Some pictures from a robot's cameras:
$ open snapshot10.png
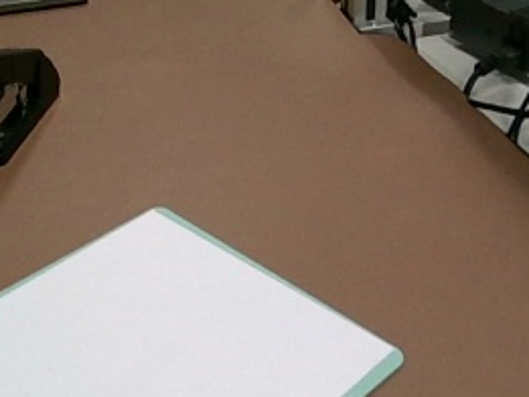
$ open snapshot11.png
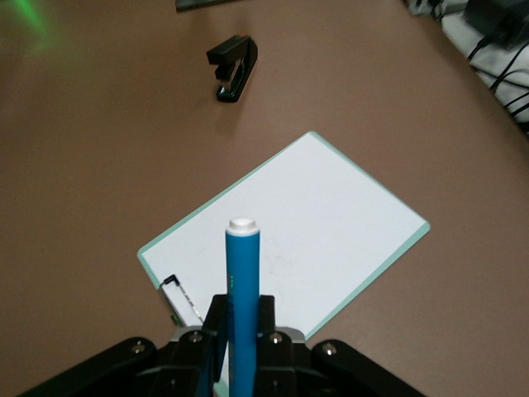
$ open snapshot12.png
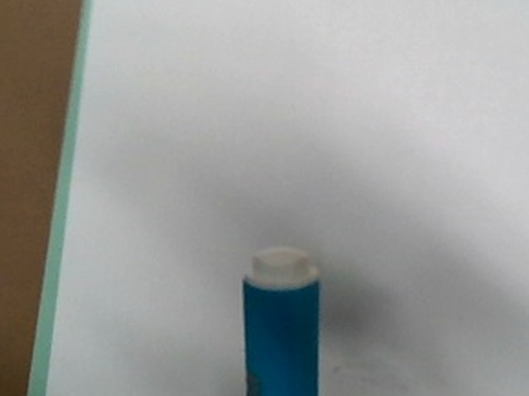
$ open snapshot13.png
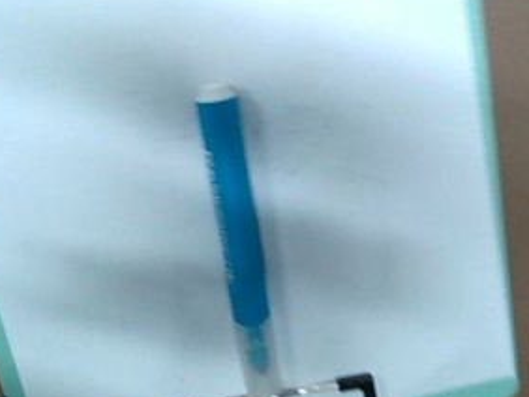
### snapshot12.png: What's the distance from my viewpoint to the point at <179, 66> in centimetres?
It's roughly 29.1 centimeters from the lens.

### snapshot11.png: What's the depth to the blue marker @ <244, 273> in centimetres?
Looks like 15.3 centimeters.

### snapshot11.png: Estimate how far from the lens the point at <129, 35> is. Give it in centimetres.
Maybe 71.7 centimeters.

